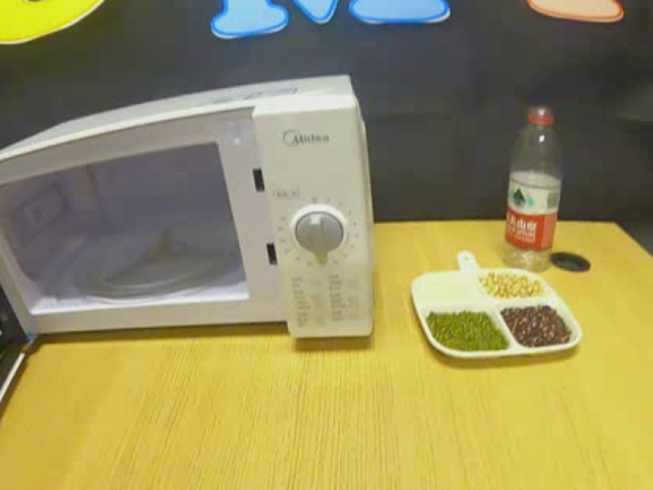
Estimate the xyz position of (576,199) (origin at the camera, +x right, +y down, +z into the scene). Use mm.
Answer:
(403, -106, 751)

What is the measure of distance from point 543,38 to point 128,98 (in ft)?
2.05

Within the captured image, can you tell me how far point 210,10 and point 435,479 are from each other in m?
0.71

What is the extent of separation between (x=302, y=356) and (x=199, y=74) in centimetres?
50.1

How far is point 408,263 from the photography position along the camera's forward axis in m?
0.61

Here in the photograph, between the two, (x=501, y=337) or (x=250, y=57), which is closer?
(x=501, y=337)

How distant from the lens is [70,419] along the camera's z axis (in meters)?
0.36

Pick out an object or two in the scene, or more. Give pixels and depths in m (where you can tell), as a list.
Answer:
- pale wooden tabletop [502, 487]: 0.283 m
- white divided dish [494, 314]: 0.478 m
- white microwave oven [188, 211]
- plastic bottle [534, 188]: 0.548 m

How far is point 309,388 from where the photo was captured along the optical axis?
15.49 inches

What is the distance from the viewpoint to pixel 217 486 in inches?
11.57

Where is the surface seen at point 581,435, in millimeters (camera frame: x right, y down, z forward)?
(200, 147, 323)

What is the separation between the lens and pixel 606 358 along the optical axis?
0.41 meters

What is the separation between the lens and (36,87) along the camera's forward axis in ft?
2.21

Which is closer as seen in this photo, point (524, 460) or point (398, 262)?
point (524, 460)

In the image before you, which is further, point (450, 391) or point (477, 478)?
point (450, 391)

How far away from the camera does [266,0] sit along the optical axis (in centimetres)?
65.5

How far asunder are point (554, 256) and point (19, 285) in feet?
2.09

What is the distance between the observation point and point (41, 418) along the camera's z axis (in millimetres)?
362
